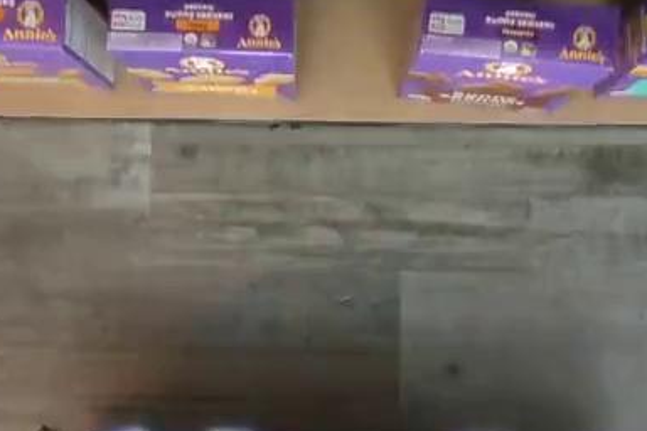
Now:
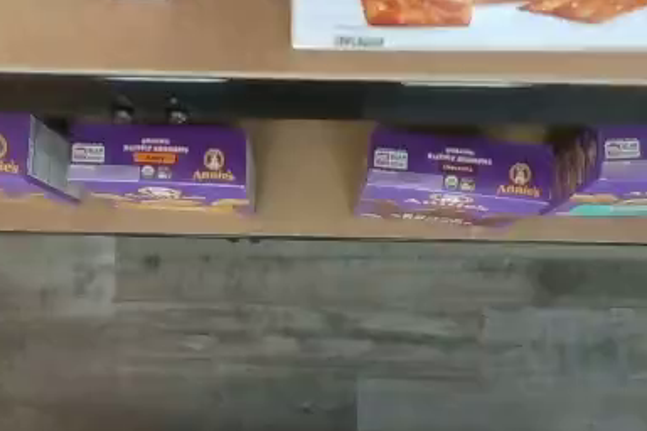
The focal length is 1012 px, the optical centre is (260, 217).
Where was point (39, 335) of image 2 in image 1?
[74, 227]
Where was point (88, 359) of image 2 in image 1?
[124, 251]
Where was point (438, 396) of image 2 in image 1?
[484, 287]
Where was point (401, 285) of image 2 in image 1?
[446, 174]
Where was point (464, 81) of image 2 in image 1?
out of view
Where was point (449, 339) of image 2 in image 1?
[495, 229]
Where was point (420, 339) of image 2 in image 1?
[465, 229]
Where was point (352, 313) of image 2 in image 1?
[395, 204]
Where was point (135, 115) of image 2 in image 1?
out of view
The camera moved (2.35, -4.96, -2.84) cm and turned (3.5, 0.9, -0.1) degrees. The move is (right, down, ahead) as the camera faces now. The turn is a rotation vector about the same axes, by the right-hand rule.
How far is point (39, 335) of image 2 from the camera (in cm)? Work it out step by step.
In image 1: (74, 227)
Lens distortion: small
With the camera's turn undone = (74, 227) rotated by (-3.5, -0.9, 0.1) degrees = (57, 289)
Disparity in y = 289 - 335 = -46 px
Pixels from centre = 289 - 217 = 72 px
Depth = (focal length * move down - pixels from centre * move ahead) / disparity = (1012 * (-4.96) - 72 * (-2.84)) / (-46) = (-5019.52 - (-204.48)) / (-46) = -4815.04 / (-46) = 104.7 cm
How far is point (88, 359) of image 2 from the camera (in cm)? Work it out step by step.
In image 1: (124, 251)
Lens distortion: small
With the camera's turn undone = (124, 251) rotated by (-3.5, -0.9, 0.1) degrees = (107, 313)
Disparity in y = 313 - 359 = -46 px
Pixels from centre = 313 - 217 = 96 px
Depth = (focal length * move down - pixels from centre * move ahead) / disparity = (1012 * (-4.96) - 96 * (-2.84)) / (-46) = (-5019.52 - (-272.64)) / (-46) = -4746.88 / (-46) = 103.2 cm
